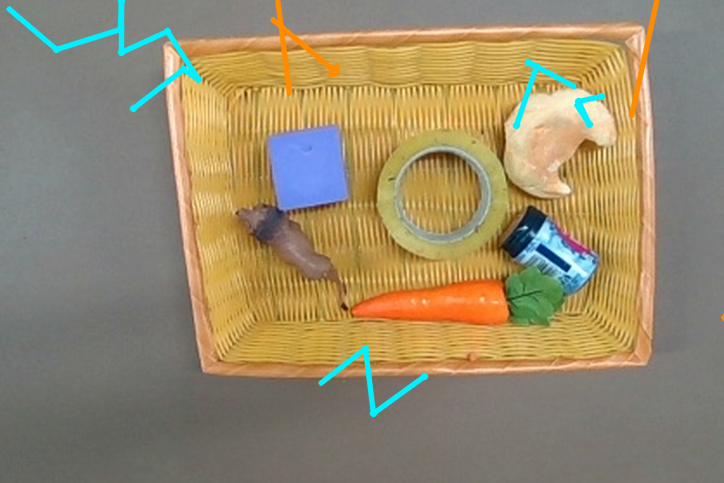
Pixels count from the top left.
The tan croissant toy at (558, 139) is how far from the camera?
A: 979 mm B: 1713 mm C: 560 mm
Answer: C
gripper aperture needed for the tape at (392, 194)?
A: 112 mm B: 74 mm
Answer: A
